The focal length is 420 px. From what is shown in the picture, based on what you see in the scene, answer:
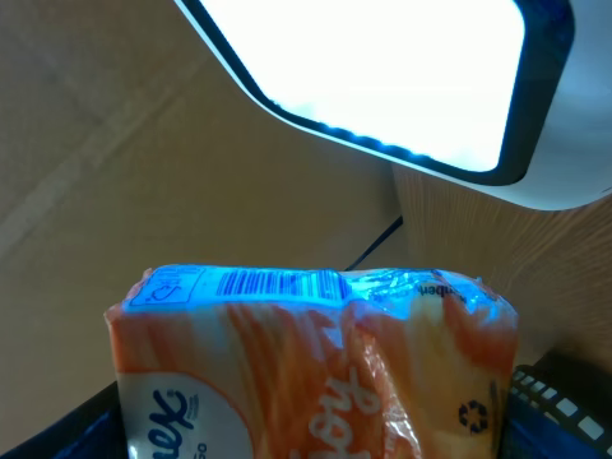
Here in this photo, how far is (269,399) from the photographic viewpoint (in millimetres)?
67

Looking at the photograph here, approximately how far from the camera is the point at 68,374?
0.33m

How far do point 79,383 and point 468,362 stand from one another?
1.232 ft

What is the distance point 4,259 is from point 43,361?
12.2cm

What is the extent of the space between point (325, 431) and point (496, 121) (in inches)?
2.76

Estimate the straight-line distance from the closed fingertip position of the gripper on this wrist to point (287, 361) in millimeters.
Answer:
31

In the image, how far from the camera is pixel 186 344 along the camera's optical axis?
0.07 meters

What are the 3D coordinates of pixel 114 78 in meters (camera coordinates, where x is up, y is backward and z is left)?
(0.068, -0.185, 0.087)

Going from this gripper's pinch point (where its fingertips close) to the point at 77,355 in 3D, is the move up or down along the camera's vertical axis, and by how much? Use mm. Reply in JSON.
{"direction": "down", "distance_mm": 63}

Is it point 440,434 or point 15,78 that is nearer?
point 440,434

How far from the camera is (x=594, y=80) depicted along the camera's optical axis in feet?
0.22

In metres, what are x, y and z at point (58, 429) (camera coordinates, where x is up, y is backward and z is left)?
(-0.030, -0.062, 0.037)

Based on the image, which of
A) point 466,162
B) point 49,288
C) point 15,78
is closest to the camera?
point 466,162

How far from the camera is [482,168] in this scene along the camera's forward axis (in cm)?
10.7

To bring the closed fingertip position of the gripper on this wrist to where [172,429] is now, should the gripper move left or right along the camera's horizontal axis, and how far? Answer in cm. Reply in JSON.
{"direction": "left", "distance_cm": 2.2}

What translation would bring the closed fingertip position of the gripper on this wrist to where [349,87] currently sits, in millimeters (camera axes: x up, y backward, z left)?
(71, -12, -12)

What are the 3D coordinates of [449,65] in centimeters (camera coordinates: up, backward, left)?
(3.2, -8.1, -2.8)

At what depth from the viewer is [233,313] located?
0.07 meters

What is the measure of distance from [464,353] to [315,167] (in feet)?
1.03

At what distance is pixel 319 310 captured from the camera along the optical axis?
6.7cm

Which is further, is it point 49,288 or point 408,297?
point 49,288

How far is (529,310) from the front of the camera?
0.43 m

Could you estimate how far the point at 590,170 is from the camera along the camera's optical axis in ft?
0.30

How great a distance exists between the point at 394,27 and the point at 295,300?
5.5 centimetres

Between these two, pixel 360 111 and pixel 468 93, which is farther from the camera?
pixel 360 111

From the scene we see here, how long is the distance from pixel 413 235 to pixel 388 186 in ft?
0.35

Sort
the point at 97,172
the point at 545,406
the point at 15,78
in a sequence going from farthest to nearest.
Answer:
the point at 545,406 → the point at 97,172 → the point at 15,78
